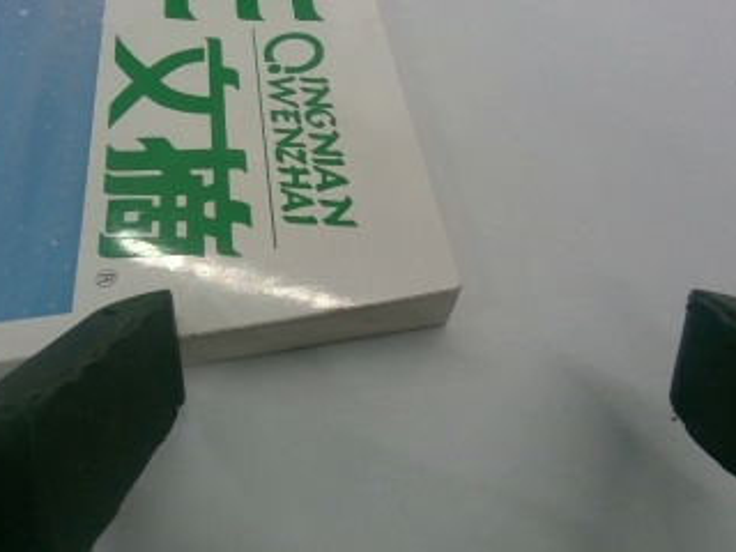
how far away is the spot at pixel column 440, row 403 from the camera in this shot 10.8 cm
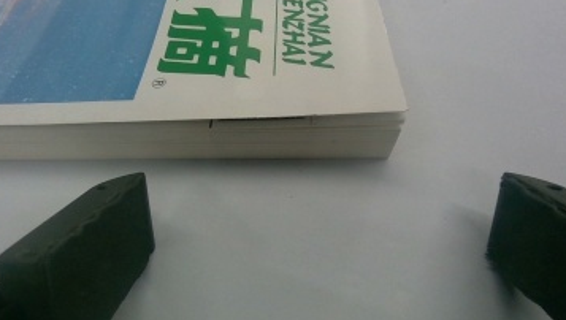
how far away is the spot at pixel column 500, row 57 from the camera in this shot 13.2 cm
